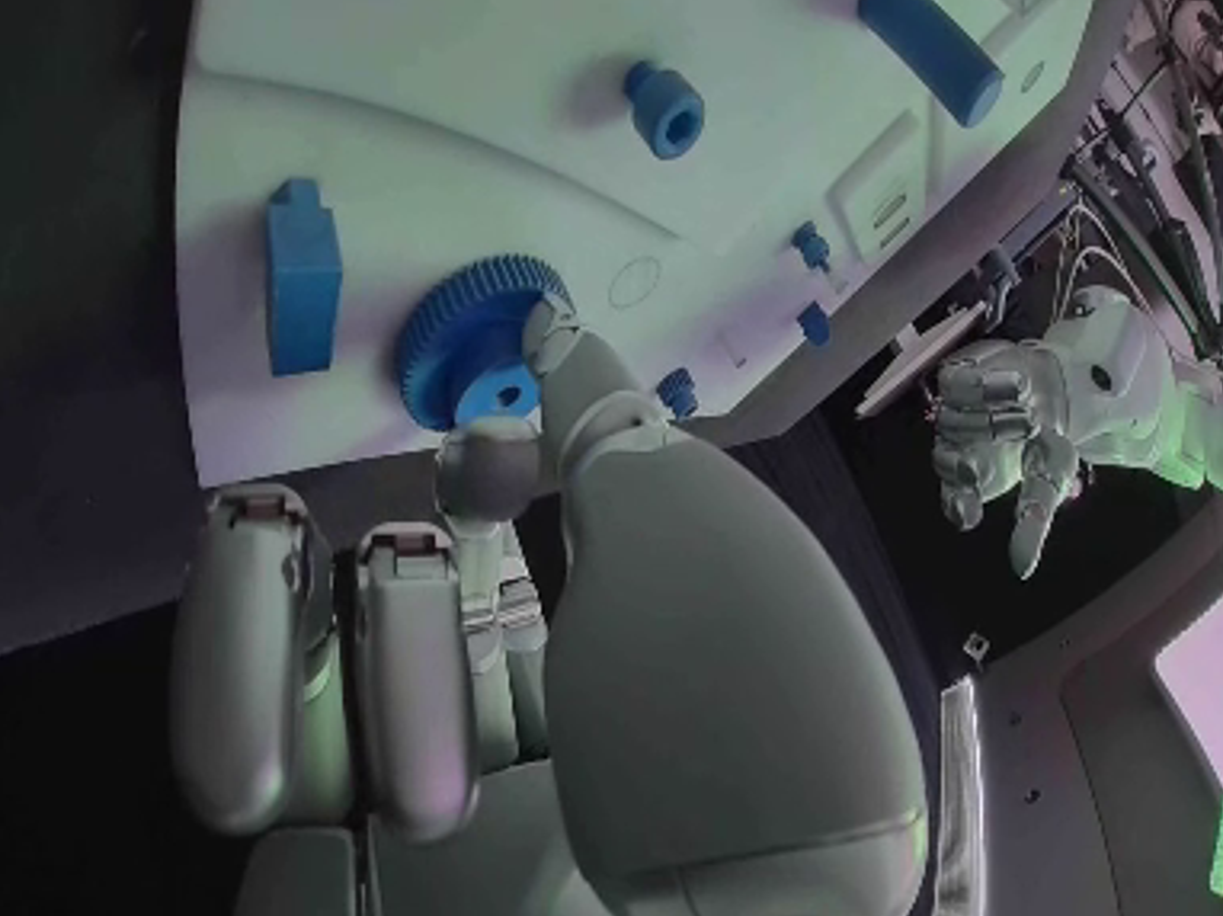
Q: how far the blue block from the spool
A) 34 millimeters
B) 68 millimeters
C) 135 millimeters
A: B)
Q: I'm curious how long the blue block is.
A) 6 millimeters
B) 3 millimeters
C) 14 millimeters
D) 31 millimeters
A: D)
